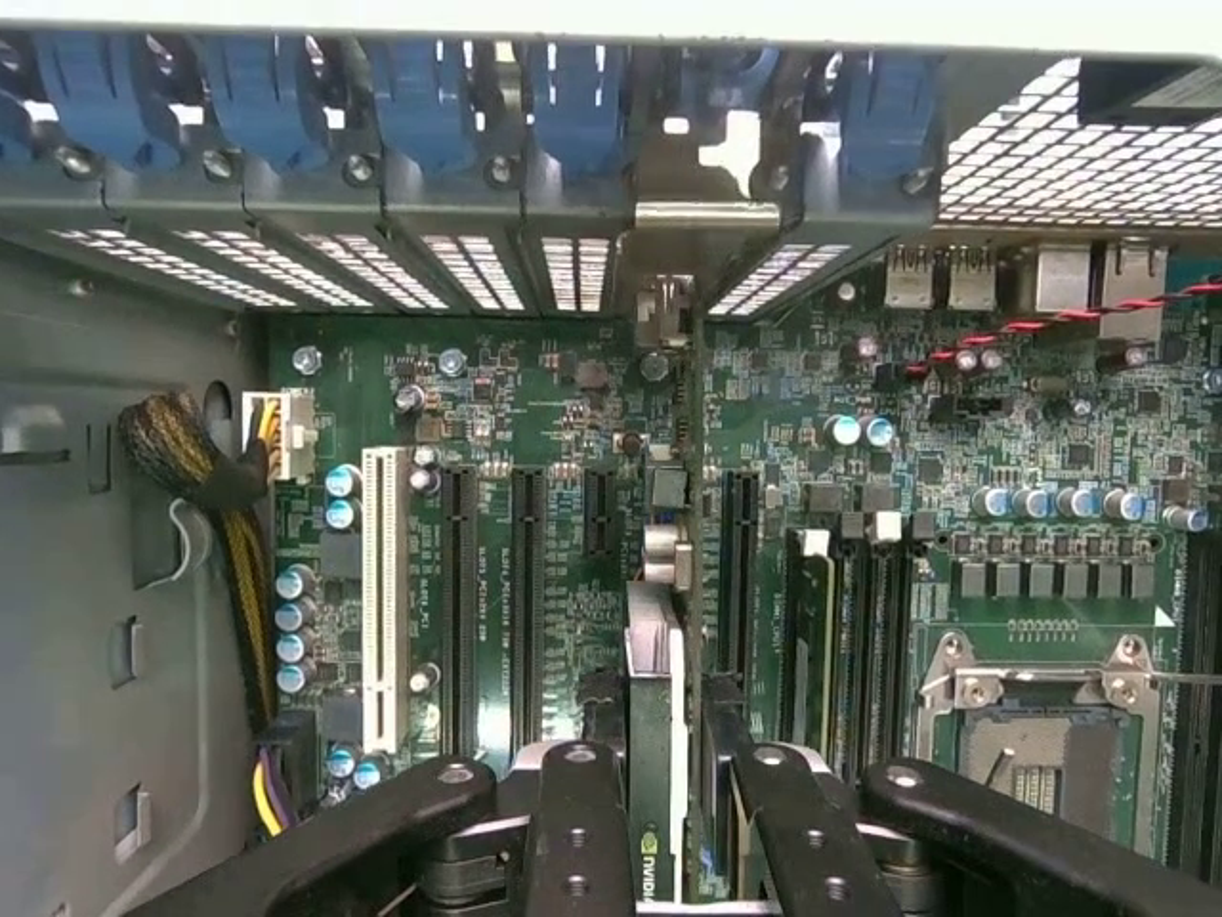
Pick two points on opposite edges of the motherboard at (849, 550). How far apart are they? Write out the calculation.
Actual size ≈ 27.4 cm
Edges: (276, 513), (1187, 572)
Apparent size = √((1187 - 276)² + (572 - 513)²) = 913 px
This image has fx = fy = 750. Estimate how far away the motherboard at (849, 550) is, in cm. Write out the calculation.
Distance = focal length · actual size / apparent size = 750 · 27.4 / 913 = 22.5 cm
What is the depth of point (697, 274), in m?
0.152
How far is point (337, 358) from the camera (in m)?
0.216
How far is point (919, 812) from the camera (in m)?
0.092
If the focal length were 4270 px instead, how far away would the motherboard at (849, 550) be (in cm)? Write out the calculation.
Distance = focal length · actual size / apparent size = 4270 · 27.4 / 913 = 128.1 cm
